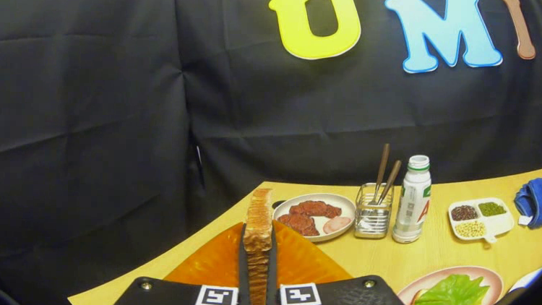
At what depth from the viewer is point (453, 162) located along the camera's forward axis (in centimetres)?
61.4

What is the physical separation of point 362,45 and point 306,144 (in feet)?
1.421

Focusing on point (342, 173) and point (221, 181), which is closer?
point (342, 173)

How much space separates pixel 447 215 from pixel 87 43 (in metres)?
1.178

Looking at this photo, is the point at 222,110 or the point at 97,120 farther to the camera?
the point at 222,110

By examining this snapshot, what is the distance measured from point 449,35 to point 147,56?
1097 millimetres

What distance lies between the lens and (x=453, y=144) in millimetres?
600

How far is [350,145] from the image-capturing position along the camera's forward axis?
2.482ft

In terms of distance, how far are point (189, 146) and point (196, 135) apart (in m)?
0.066

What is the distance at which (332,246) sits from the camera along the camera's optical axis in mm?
431

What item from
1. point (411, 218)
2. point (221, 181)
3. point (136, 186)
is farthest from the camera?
point (221, 181)

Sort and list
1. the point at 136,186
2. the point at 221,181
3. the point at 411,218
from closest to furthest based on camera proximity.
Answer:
the point at 411,218 < the point at 136,186 < the point at 221,181

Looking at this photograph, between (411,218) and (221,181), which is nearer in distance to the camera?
(411,218)

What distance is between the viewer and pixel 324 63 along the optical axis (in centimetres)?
72.2

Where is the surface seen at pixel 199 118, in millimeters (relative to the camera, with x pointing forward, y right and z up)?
(1002, -317, 170)

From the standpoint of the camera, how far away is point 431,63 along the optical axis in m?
0.561

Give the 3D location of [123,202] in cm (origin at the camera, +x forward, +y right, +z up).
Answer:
(72.6, -52.6, -22.1)

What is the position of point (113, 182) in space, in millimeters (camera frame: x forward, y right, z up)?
(692, -543, -135)

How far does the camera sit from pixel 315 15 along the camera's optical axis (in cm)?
68.3

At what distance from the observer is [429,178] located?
0.335 m

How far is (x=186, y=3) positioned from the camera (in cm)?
84.5

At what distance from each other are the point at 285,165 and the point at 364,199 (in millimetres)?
437

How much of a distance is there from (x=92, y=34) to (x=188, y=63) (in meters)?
0.477
